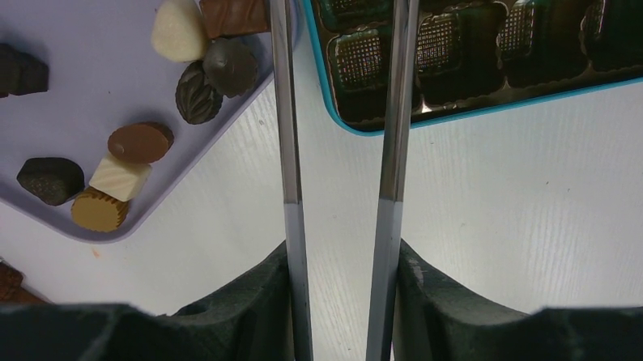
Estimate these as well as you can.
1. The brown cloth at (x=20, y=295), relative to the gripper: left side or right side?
left
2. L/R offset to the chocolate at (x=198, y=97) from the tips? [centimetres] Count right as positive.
-8.2
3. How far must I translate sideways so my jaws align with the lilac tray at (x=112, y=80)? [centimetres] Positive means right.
-13.5
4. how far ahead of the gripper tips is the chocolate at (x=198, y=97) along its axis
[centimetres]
8.7
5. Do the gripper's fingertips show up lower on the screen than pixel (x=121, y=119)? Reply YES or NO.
YES.
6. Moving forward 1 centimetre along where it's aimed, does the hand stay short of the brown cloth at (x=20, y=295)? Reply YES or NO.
YES.
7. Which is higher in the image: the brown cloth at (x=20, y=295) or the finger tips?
The finger tips.
